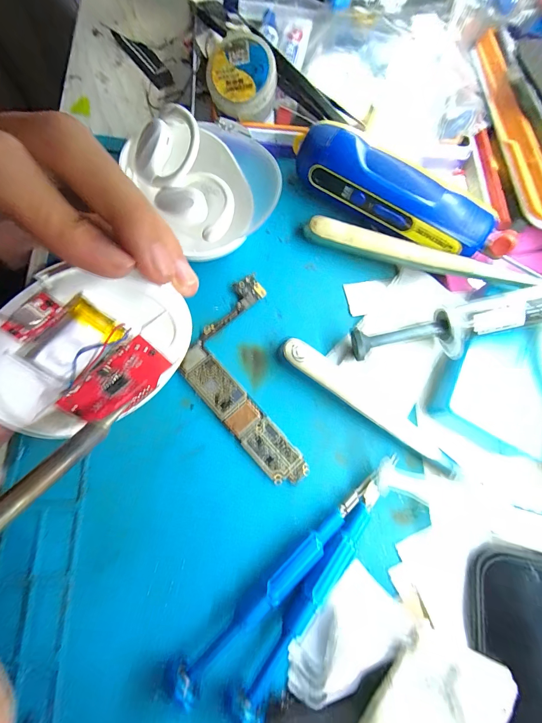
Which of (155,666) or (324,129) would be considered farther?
(324,129)

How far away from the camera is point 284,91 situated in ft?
0.638

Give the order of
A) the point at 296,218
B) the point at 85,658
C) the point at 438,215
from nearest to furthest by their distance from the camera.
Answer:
the point at 85,658
the point at 438,215
the point at 296,218

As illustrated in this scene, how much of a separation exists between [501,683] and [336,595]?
6.8 cm

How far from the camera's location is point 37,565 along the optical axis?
127mm

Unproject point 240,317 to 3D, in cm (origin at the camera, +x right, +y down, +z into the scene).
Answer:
(-1.7, -2.4, 16.7)

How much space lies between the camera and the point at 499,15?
212mm

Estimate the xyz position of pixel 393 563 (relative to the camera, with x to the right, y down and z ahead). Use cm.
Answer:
(5.9, 9.7, 14.5)

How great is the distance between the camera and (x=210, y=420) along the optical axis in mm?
151

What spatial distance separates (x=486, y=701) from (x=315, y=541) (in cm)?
8.4

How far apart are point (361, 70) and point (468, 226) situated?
0.453 ft

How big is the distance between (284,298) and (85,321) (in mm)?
102

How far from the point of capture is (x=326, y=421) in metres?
0.160

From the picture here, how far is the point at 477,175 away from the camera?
21.1 cm

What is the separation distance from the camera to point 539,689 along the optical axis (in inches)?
4.80

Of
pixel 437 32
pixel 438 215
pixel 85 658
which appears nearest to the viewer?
pixel 85 658

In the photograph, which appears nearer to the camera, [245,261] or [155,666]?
[155,666]

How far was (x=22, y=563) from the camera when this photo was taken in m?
0.127

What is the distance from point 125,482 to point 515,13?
38.7 centimetres

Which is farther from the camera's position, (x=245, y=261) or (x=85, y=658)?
(x=245, y=261)

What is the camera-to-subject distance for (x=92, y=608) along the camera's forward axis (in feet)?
0.418

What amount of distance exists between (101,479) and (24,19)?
2.346 ft

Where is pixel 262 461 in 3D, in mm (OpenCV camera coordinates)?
(-4, 49, 148)
